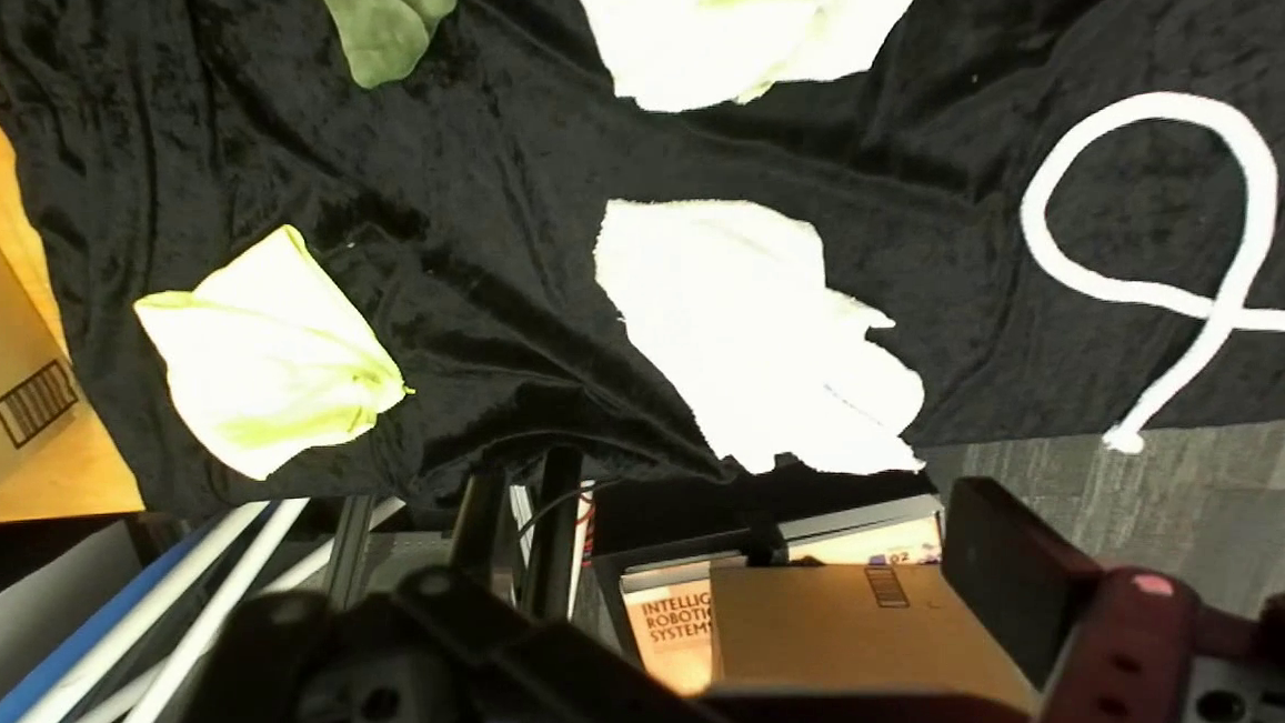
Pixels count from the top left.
A gripper closing on the white cloth near <710, 272> needs an opening of about 12cm.
The span of the yellow cloth near <285, 378> from edge to edge is 15cm.
In this image, the depth of the white cloth near <710, 272> is roughly 55cm.
